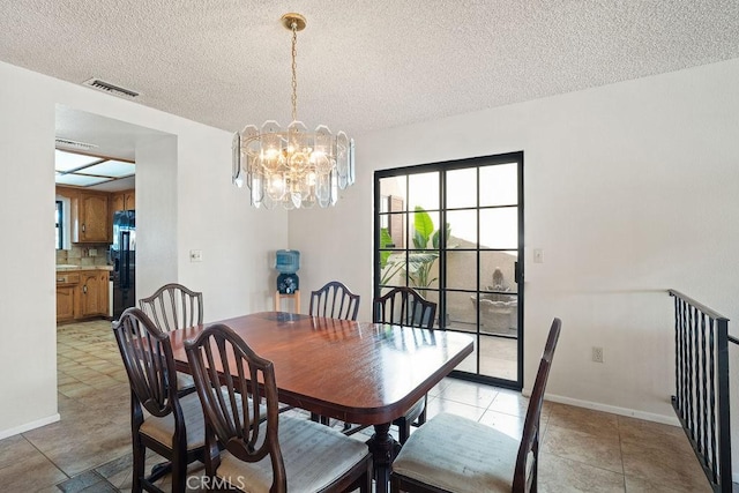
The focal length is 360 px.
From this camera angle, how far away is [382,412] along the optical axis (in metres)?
1.21

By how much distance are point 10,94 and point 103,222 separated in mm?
4734

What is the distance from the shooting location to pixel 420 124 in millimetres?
3688

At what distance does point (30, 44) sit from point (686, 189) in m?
4.43

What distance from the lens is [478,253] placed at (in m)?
3.42

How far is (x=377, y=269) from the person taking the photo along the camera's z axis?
4016mm

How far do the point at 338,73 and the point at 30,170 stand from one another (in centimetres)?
232

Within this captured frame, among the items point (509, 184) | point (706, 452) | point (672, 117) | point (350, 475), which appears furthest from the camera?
point (509, 184)

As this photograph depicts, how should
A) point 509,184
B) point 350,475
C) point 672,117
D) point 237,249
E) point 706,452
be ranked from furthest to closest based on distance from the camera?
point 237,249 → point 509,184 → point 672,117 → point 706,452 → point 350,475

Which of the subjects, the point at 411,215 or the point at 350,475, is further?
the point at 411,215

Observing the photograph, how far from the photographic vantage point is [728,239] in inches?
95.8

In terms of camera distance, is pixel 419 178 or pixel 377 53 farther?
pixel 419 178

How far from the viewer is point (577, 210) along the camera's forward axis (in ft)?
9.61

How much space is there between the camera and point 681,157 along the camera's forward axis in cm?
257

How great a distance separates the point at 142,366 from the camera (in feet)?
5.33

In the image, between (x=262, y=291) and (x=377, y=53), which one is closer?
(x=377, y=53)

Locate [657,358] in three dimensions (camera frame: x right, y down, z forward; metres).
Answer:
(2.10, 0.82, 2.64)

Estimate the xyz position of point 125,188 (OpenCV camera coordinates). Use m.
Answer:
(-4.36, -1.03, 6.47)

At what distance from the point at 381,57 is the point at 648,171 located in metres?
2.12

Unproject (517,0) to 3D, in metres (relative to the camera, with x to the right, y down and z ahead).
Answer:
(0.76, -1.27, 1.86)

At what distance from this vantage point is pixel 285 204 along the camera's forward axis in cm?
240

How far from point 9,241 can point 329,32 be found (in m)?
2.58

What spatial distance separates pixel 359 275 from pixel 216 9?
2742mm
